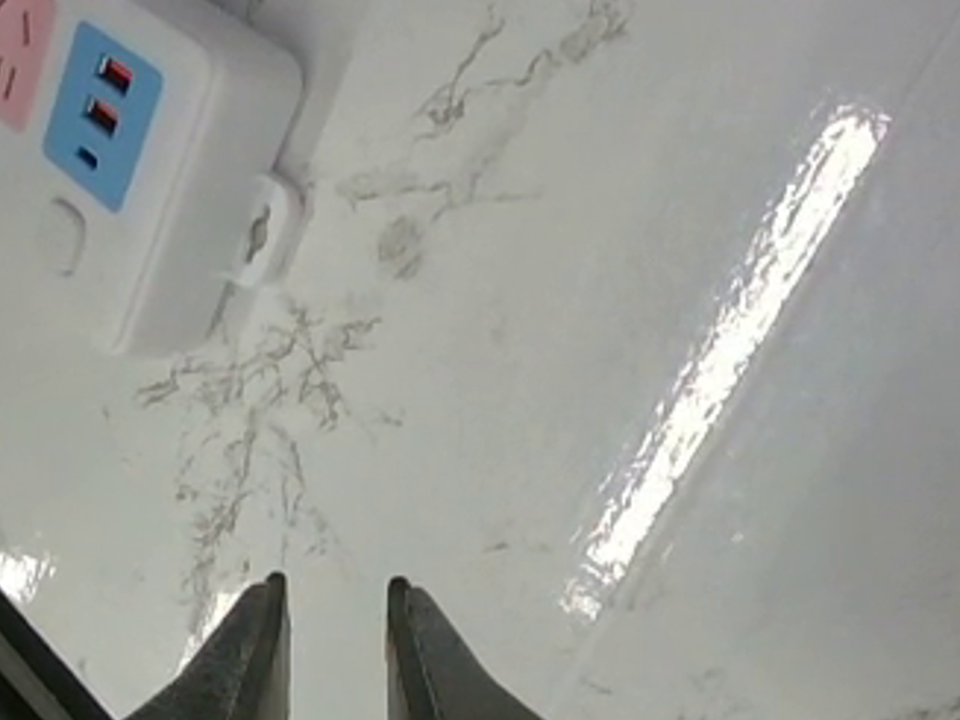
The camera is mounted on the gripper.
Q1. To blur out the pink outlet seen at (13, 16) for privacy, which half of the image should I blur, right or left?
Options: left | right
A1. left

Q2. If someone blew on the pink outlet seen at (13, 16) from the side facing the middle of the photo, which way would it drift in the image, right or left?
Options: left | right
A2. left

Q3. Which answer, left or right, is the true side of the gripper where the blue USB outlet seen at (104, 104) sits in the camera view?
Options: left | right
A3. left

